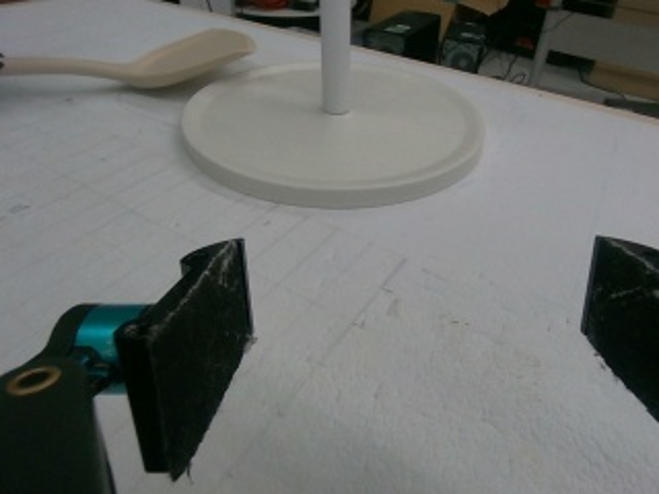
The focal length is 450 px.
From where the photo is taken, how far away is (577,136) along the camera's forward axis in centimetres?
31.7

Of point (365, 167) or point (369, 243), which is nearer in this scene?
point (369, 243)

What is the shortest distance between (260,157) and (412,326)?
0.458 feet

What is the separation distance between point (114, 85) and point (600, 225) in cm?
37.2

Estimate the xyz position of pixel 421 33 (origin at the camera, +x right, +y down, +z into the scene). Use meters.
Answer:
(0.344, -0.797, 1.642)

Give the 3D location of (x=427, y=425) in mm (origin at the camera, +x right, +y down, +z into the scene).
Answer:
(33, 60, 149)

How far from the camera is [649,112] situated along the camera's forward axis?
1.774 m

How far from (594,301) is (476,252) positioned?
0.126 meters

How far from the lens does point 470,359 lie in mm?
169

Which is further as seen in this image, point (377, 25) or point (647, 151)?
point (377, 25)

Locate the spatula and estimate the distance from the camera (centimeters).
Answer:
(169,54), 39.3 centimeters

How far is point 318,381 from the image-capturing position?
0.163 metres

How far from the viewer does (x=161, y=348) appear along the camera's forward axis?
6.8cm

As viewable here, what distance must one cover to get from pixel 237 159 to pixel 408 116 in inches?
4.96

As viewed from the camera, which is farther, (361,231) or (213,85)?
(213,85)

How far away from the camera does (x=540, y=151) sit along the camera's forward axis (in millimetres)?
298

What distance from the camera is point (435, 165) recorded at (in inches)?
10.20

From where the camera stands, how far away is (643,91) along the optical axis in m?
1.963
